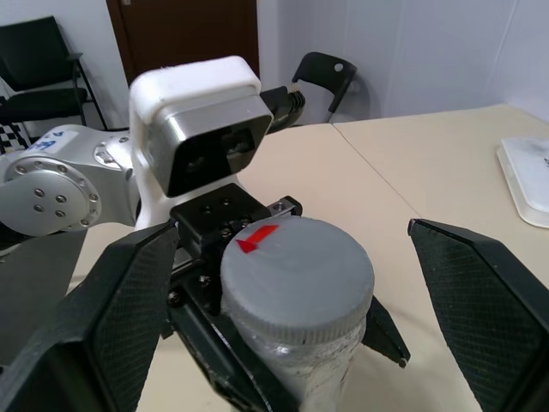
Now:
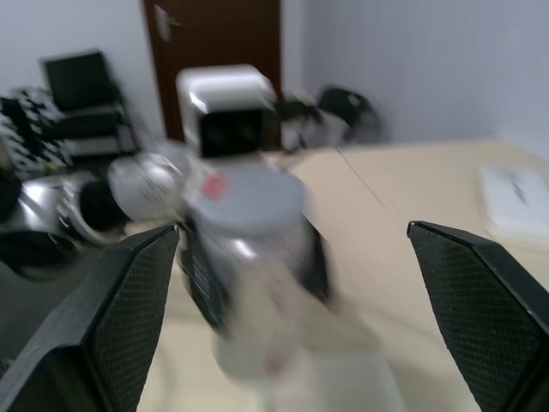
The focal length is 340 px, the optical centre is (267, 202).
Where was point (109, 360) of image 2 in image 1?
on the gripper
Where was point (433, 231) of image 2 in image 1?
on the gripper
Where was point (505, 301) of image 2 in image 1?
on the gripper
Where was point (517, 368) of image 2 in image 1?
on the gripper
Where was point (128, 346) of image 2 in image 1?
on the gripper
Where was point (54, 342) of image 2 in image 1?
on the gripper
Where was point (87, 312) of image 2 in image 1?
on the gripper
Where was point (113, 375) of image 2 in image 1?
on the gripper
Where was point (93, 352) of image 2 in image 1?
on the gripper
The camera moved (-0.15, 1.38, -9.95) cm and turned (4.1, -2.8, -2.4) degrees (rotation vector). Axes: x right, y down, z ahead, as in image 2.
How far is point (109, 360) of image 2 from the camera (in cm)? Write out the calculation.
Match in image 1: it moves with the camera, so can't triangulate
Depth by eye ≈ 6.0 cm
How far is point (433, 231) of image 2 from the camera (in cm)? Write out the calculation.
Match in image 1: it moves with the camera, so can't triangulate
Depth by eye ≈ 9.1 cm
